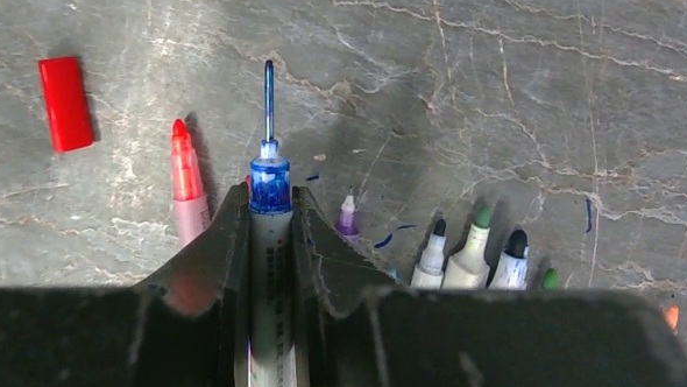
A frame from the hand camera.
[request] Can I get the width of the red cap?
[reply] 1.3 cm
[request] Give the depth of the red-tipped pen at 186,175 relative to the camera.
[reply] 16.5 cm
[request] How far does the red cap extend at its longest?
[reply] 3.1 cm
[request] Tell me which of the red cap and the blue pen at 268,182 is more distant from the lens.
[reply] The red cap
